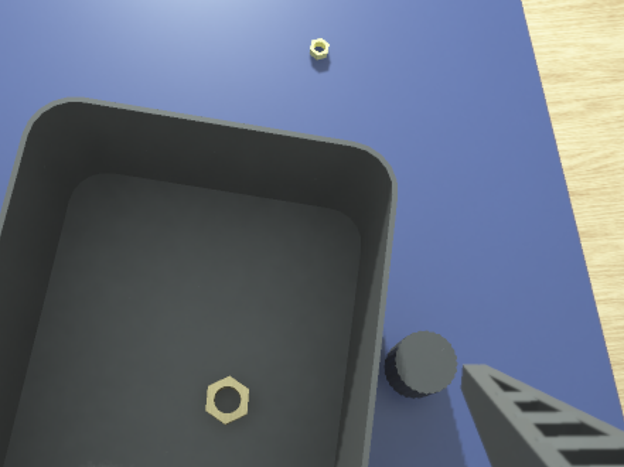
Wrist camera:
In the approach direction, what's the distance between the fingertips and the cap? 18.2 cm
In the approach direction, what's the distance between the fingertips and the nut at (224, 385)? 18.5 cm
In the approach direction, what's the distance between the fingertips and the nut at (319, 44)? 30.3 cm
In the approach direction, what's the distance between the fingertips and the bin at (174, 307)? 21.4 cm
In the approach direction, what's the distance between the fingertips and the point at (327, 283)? 22.4 cm
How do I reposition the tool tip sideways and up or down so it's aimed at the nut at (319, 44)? Right by 3.9 cm, up by 4.9 cm
